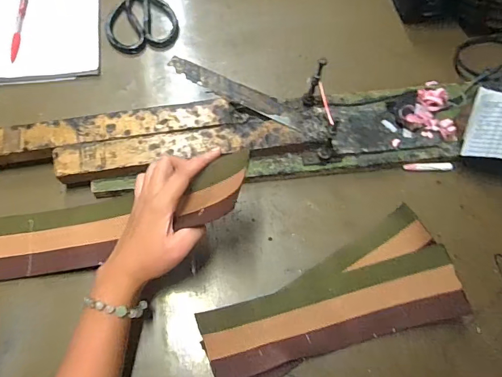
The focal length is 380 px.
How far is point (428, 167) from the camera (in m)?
0.487
